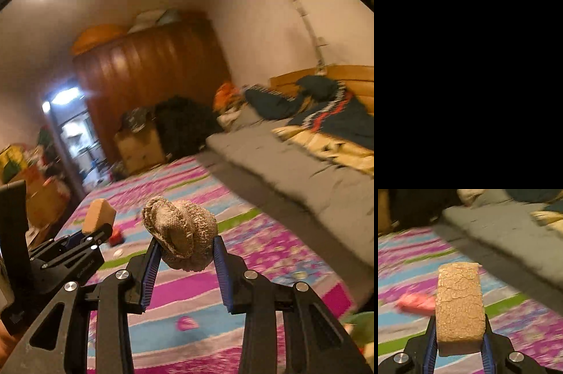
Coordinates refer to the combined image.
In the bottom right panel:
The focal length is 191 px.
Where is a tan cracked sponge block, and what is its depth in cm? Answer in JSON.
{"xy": [460, 307], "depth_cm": 10.7}
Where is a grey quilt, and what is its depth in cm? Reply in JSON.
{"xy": [551, 257], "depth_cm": 66.5}
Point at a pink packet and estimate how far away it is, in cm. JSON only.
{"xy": [416, 302], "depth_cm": 54.7}
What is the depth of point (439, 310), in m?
0.107
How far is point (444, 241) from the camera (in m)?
1.090
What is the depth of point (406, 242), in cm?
109.0
